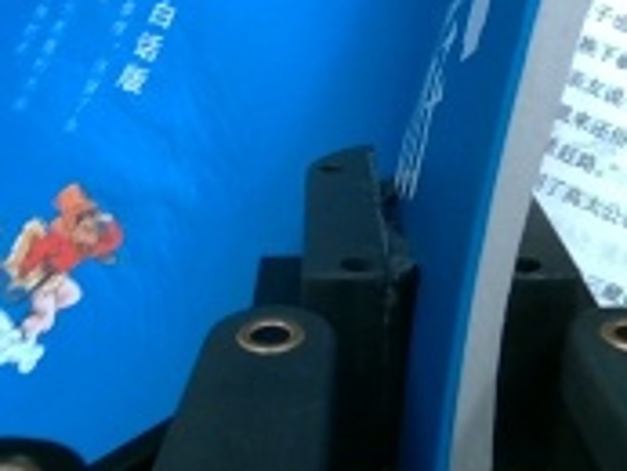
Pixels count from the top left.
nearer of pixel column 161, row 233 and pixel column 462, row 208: pixel column 462, row 208
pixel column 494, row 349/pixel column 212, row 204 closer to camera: pixel column 494, row 349
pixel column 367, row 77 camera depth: 16 centimetres
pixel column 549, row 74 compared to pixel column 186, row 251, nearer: pixel column 549, row 74
